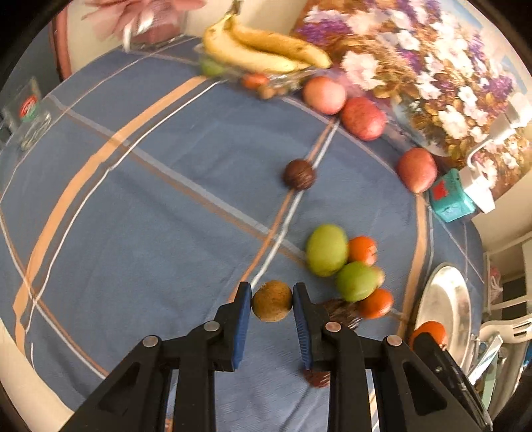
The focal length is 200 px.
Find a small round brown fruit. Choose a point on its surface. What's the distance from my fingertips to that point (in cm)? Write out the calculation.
Where the fingertips would meet: at (268, 286), depth ≈ 13.1 cm
Small round brown fruit: at (300, 176), depth ≈ 19.7 cm
Forward = object depth - fingertip depth = 19.7 - 13.1 = 6.6 cm
Right of the fingertips ≈ 3.1 cm
Down from the fingertips ≈ -9.2 cm
Distance = √(forward² + right² + down²) = √(6.6² + 3.1² + (-9.2)²) = 11.7 cm
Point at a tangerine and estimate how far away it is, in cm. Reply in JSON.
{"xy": [362, 248], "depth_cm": 18.7}
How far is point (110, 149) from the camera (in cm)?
17.1
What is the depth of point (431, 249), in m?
0.251
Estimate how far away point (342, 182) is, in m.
0.239
